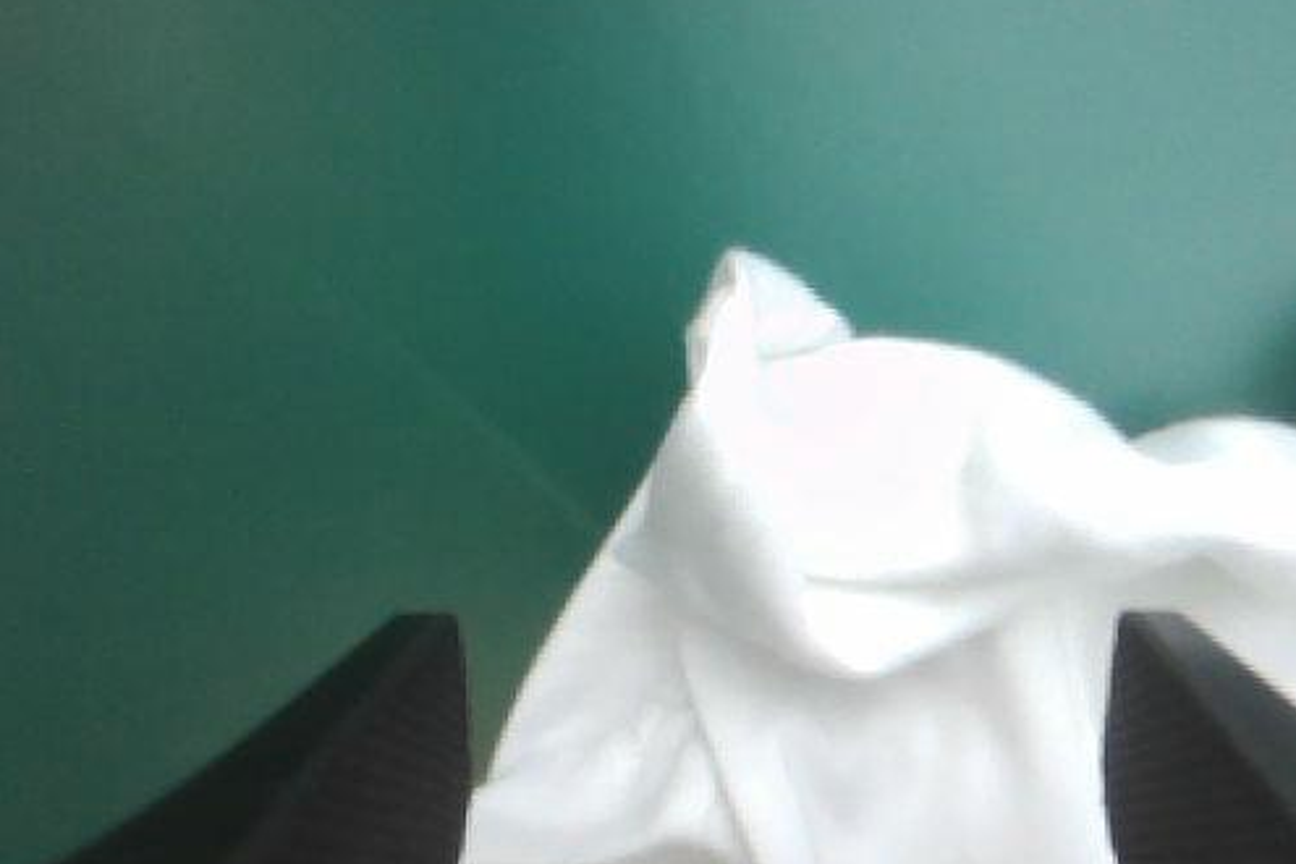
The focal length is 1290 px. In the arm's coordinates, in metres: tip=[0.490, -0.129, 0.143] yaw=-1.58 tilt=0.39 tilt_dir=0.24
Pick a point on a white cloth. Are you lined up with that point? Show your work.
White cloth: pixel (789, 799)
Going straight down, the gripper lands at: (834, 604)
Gap right in the image ≈ -0.007 m
Gap up in the image ≈ -0.027 m
Image right, in the arm's axes = (cos(yaw), sin(yaw)) = (cos(-1.58), sin(-1.58)) = (-0.009, -1.000)
Image up, in the arm's axes = (-sin(yaw), cos(yaw)) = (1.000, -0.009)
Move = gap right * image right + gap up * image up = -0.007 * (-0.009, -1.000) + (-0.027) * (1.000, -0.009) = (-0.027, 0.007) m
Target = tip + move = (0.490, -0.129) + (-0.027, 0.007) = (0.463, -0.122) m
Distance to move = sqrt((-0.027)^2 + 0.007^2) = 0.028 m
Lined up (within 0.02 m)? 0.028 >= 0.02, so no
